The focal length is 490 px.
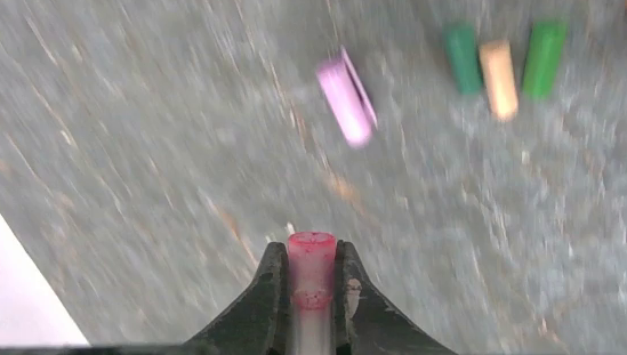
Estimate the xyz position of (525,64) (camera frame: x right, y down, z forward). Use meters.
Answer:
(0.092, -0.049, 0.213)

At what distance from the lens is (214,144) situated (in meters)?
0.315

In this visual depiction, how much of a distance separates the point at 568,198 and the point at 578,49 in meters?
0.075

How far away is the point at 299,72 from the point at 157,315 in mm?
313

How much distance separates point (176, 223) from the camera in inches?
14.84

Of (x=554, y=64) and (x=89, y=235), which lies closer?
(x=554, y=64)

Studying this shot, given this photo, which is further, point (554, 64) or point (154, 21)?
point (154, 21)

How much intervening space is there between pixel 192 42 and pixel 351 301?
0.727 feet

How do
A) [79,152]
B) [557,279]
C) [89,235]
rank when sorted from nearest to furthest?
[557,279] → [79,152] → [89,235]

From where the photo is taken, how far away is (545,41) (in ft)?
0.653

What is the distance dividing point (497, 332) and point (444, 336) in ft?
0.119

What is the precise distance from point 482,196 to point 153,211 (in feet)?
0.800

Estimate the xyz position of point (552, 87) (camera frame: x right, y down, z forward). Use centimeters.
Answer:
(10.5, -4.0, 21.6)

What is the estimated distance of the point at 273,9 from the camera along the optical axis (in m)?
0.248

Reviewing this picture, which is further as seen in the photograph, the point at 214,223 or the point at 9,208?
the point at 9,208

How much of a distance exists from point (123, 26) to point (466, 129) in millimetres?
203

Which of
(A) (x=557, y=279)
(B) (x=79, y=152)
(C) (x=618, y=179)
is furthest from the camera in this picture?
(B) (x=79, y=152)

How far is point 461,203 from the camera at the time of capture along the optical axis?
26.7 centimetres

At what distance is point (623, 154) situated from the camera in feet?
0.719

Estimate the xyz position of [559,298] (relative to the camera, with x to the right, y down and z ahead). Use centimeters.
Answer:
(14.0, 6.9, 27.6)

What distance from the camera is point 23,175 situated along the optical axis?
421 millimetres

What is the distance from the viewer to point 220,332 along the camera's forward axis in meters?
0.081

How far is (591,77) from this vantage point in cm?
20.7
